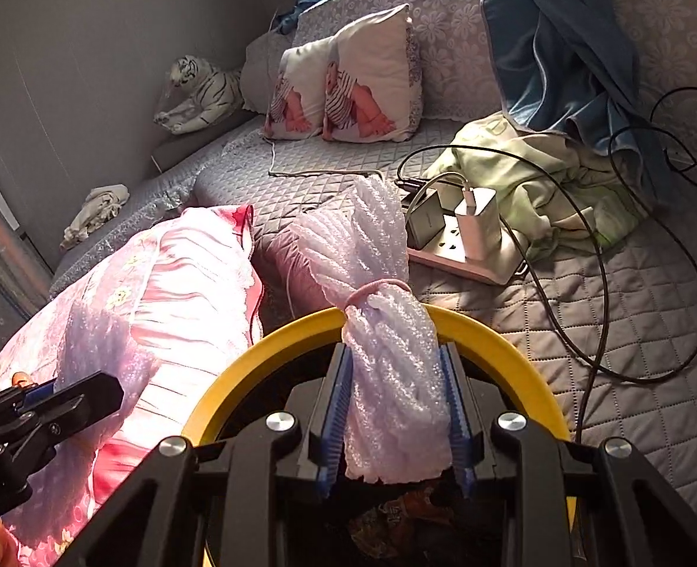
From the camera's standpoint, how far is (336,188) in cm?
74.6

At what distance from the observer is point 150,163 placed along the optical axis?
2.080 metres

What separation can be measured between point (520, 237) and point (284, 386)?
30.2cm

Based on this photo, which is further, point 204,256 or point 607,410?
point 204,256

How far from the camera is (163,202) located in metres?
1.440

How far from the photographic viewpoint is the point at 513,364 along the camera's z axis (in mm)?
195

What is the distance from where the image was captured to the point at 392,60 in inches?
31.17

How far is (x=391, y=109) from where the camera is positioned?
0.840m

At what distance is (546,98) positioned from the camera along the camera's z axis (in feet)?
1.382

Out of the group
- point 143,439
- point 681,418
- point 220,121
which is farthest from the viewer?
point 220,121

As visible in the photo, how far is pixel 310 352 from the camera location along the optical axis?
0.293 meters

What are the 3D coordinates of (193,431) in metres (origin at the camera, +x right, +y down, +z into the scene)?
(-0.127, 0.118, 0.254)

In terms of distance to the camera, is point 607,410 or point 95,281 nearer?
point 607,410

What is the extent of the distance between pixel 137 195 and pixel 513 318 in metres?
2.066

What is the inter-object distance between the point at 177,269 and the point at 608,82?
2.267 feet

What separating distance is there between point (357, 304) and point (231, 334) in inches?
13.46

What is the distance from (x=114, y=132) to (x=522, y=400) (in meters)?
2.591

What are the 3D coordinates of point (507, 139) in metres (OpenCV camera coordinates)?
(0.233, -0.214, 0.469)

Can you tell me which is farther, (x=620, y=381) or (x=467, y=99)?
(x=467, y=99)

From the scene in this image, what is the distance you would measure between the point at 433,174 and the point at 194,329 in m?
0.392

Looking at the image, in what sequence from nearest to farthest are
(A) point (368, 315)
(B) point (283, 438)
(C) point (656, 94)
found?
(B) point (283, 438), (A) point (368, 315), (C) point (656, 94)

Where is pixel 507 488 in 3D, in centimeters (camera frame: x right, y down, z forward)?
(3.2, 4.4, 6.3)

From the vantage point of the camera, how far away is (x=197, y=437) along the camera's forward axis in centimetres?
25.1
